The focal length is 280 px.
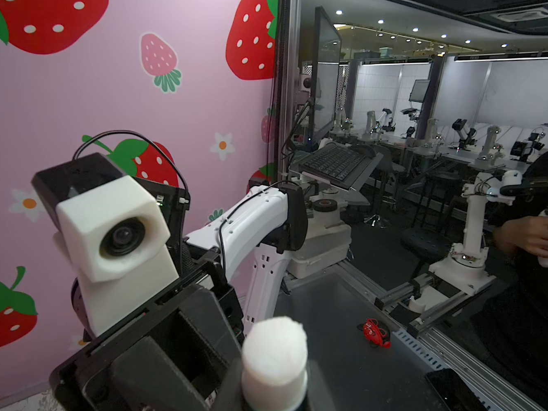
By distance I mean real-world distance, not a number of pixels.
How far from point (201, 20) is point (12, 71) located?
1.028ft

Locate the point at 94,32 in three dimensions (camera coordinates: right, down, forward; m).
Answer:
(-0.296, -0.268, 0.474)

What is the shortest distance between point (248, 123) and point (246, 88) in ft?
0.23

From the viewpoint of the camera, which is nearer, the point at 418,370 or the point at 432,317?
the point at 418,370

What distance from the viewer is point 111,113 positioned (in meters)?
0.52

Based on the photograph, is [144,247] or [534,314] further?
[534,314]

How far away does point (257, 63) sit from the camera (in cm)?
62.5

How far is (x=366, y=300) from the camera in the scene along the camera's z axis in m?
0.81

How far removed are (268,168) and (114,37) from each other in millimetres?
395

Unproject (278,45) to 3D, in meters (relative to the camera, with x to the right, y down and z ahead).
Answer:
(0.010, -0.339, 0.634)

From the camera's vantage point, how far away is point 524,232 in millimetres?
595

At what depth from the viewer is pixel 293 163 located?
2.397 feet

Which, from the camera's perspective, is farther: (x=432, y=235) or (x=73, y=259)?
(x=432, y=235)

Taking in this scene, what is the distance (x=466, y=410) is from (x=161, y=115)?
829 mm

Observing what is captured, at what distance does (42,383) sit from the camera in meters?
0.61

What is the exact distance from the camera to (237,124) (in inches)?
25.46

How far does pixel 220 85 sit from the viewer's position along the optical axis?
0.60 metres

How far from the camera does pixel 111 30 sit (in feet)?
1.58

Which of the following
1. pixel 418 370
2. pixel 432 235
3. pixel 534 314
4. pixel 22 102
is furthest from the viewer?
pixel 432 235

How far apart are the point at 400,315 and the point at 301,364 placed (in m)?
0.81

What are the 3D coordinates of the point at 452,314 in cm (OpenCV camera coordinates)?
(52.3, 29.9, 77.5)

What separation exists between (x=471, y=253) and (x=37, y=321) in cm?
114.3

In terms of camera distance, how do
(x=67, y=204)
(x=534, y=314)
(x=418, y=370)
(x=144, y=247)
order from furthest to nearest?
(x=534, y=314), (x=418, y=370), (x=144, y=247), (x=67, y=204)
